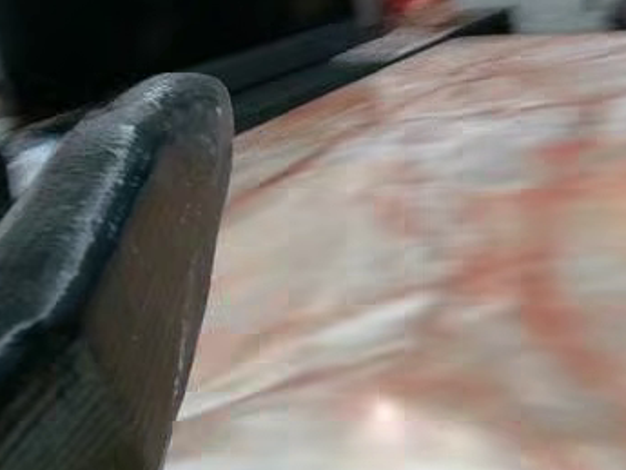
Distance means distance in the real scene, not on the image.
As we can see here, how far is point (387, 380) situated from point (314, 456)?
49 mm

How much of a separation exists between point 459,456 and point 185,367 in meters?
0.209

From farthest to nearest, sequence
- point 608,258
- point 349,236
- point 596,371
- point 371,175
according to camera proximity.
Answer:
point 371,175
point 349,236
point 608,258
point 596,371

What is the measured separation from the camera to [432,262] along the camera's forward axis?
0.408m

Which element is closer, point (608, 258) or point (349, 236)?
point (608, 258)

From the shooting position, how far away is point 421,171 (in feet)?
1.765

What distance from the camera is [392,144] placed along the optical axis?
2.007 feet

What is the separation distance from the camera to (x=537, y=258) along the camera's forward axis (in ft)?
1.261

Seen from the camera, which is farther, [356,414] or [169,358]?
[356,414]

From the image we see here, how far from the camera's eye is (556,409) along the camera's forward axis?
0.916 feet

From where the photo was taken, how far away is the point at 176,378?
0.262 ft

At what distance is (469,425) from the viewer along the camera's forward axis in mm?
284

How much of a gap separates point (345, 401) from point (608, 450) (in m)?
0.107

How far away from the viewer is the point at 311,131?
0.708 m

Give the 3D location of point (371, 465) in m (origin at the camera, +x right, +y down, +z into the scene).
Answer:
(0.022, 0.083, 0.278)

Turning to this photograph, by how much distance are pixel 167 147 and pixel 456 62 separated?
0.828m

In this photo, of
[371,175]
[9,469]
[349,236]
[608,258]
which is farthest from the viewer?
[371,175]

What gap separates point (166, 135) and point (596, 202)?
0.398 meters

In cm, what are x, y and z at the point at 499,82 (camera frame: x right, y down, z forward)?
(19.2, -15.8, 73.3)

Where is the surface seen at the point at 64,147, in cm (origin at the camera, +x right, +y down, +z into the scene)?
(-2.4, -0.9, 7.5)

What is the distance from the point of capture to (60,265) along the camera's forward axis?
0.064 metres

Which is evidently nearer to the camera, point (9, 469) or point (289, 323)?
point (9, 469)

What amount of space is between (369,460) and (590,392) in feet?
0.290
